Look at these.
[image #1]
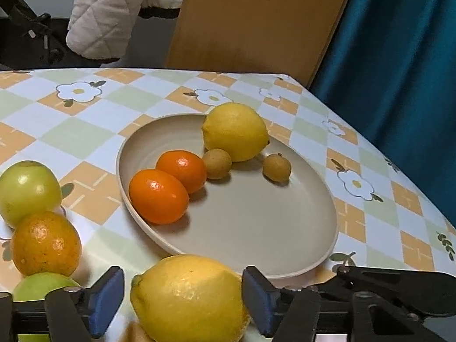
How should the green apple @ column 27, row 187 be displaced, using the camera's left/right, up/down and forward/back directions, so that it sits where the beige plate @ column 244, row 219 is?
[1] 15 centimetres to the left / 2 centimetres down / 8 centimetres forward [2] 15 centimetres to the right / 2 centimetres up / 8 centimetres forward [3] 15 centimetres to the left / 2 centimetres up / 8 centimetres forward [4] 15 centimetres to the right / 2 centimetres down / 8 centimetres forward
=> [4] 15 centimetres to the right / 2 centimetres down / 8 centimetres forward
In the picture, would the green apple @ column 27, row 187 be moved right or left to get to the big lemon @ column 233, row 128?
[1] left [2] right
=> [2] right
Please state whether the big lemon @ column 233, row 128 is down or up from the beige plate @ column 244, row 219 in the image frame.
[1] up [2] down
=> [1] up
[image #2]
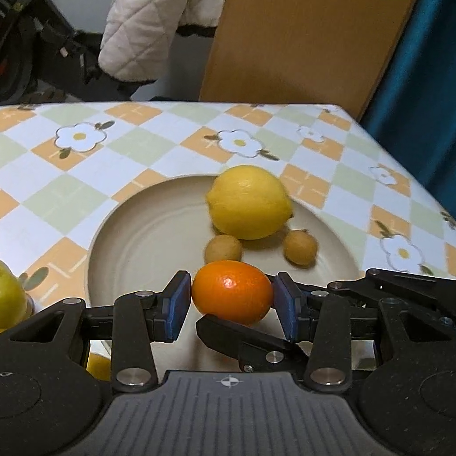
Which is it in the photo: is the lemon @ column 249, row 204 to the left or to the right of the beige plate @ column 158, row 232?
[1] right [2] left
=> [1] right
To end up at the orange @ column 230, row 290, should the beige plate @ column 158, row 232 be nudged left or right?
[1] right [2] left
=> [1] right
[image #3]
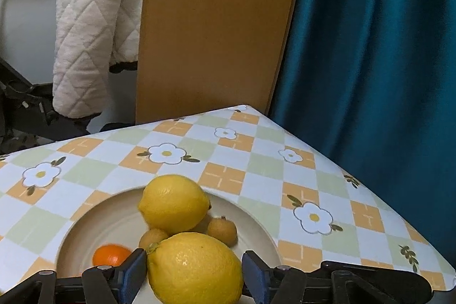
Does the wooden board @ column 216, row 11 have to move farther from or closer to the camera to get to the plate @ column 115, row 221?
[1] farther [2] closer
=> [2] closer
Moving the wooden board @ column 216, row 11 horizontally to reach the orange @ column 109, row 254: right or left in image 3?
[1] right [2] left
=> [2] left
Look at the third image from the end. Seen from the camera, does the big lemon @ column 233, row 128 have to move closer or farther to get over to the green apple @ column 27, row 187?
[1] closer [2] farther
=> [1] closer
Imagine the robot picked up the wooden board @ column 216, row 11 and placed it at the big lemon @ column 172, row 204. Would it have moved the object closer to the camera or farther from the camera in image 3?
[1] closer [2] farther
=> [1] closer
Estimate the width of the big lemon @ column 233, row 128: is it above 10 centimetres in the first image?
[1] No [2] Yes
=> [1] No
